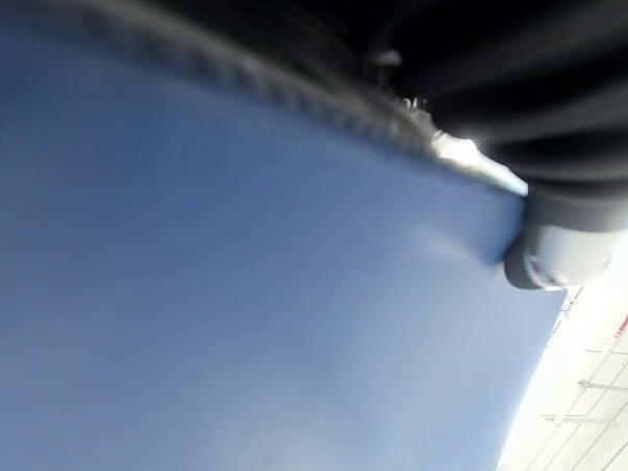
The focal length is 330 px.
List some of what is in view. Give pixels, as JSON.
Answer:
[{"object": "blue cover", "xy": [213, 300]}]

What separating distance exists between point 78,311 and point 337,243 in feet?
0.151

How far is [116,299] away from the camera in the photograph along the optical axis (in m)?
0.051

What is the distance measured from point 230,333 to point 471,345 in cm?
9.6

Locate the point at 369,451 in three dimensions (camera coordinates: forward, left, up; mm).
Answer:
(107, -19, -74)

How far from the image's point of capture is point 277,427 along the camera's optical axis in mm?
74

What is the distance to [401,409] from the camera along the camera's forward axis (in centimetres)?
11.1

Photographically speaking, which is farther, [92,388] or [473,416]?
[473,416]

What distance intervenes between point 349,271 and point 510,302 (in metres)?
0.081

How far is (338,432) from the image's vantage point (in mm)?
86

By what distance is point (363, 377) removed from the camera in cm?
8.7

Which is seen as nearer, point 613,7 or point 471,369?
point 613,7

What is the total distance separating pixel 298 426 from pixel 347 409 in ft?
0.052

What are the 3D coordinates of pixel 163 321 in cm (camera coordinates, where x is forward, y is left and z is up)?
(5.5, 2.5, -1.5)

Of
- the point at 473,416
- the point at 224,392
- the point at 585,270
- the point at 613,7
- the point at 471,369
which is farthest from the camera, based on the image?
the point at 473,416

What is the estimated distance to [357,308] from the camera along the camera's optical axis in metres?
0.079

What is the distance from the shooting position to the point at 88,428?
53 mm

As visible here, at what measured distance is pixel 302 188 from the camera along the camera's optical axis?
6.3 cm
